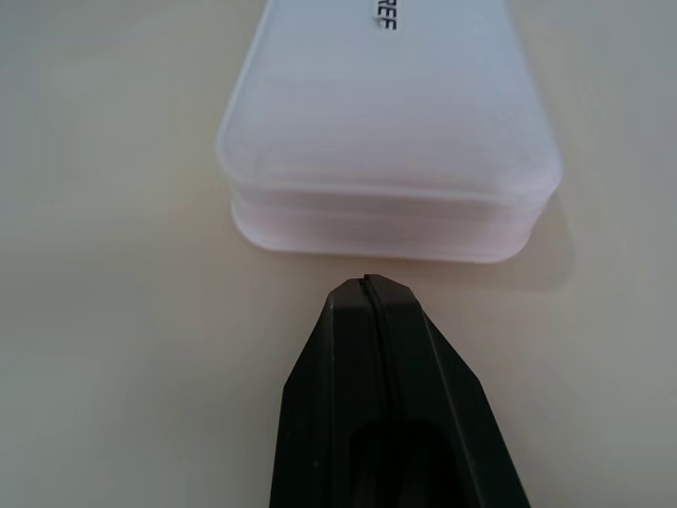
Point column 250, row 127 lies at roughly 9.3 centimeters from the camera.
When point column 471, row 397 and point column 257, row 69 are compared by camera distance, the farther is point column 257, row 69.
The distance between the camera and point column 293, row 234 comes out to 10.2 centimeters.
Point column 335, row 245 has a depth from the camera of 10.3 centimeters.
Relative to the camera, point column 433, row 331 sits at a depth of 7.1 centimeters.
The camera sees point column 410, row 372 at a depth of 6.2 centimeters.
The real-world distance between point column 293, row 234 and point column 335, row 245 is approximately 1.1 centimeters.
